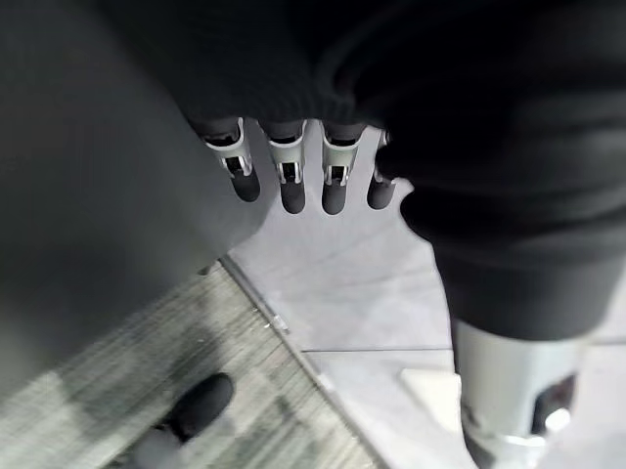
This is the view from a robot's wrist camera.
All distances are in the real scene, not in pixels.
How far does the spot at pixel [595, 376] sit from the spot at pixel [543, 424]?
approx. 186 mm
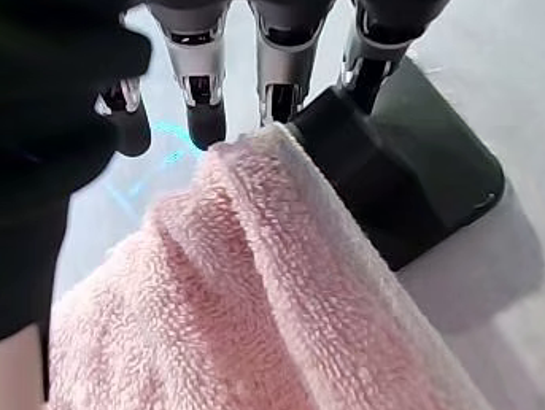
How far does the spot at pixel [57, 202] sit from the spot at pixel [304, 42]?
approx. 111 mm
